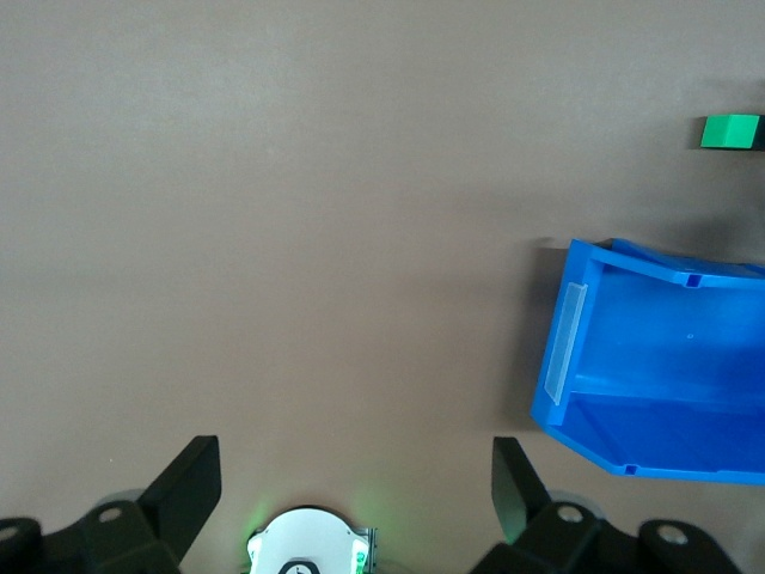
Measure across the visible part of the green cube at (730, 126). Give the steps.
Real size ≈ 3.4 cm
Edge pixels: (730, 115), (730, 147)
Apparent size = 147 - 115 = 32 px
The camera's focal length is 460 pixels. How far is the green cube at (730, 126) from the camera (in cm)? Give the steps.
Distance = focal length × real size / apparent size = 460 × 3.4 / 32 = 48.9 cm
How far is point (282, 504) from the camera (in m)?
0.698
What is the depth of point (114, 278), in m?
0.582
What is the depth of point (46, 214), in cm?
55.6
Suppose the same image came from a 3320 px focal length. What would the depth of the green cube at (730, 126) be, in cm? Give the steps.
Distance = focal length × real size / apparent size = 3320 × 3.4 / 32 = 352.8 cm
